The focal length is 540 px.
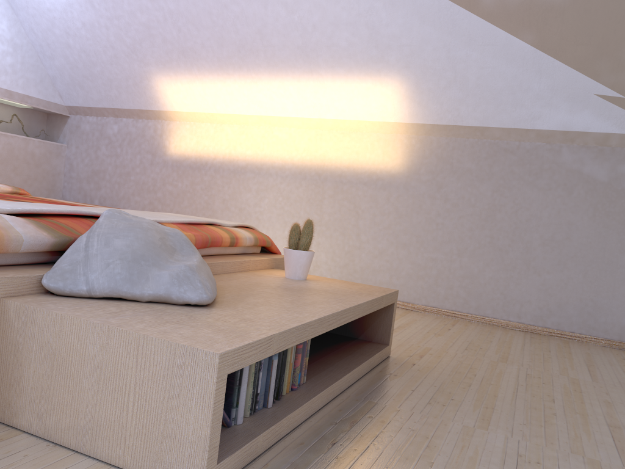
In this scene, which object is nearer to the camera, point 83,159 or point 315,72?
point 315,72

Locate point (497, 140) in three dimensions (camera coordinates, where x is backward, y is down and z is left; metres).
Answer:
(-3.64, -0.63, -1.24)

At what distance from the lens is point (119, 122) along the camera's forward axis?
4.90 meters

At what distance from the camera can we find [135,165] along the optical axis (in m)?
4.83

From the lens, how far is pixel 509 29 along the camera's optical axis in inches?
123

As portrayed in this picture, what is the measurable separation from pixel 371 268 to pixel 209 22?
2.11m

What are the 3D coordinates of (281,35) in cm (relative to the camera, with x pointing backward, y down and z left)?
(-370, -136, 21)

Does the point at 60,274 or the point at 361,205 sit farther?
the point at 361,205

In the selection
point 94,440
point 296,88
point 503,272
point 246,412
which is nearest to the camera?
point 94,440

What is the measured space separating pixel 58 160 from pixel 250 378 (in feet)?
14.5

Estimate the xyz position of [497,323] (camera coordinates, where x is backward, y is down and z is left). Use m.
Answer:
(-3.60, 0.60, -1.23)

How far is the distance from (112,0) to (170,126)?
3.52 ft

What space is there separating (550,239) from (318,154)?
5.72 ft

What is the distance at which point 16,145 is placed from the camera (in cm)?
466

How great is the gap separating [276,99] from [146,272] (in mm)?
2806

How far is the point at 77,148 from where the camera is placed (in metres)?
5.10

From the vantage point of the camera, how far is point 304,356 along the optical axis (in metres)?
1.73

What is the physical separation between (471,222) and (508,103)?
0.81m

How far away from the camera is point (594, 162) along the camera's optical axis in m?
3.41

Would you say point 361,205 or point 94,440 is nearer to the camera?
point 94,440

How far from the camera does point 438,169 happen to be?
3.79 metres

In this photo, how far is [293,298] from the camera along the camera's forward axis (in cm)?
187

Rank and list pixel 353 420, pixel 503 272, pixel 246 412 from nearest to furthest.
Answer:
pixel 246 412, pixel 353 420, pixel 503 272
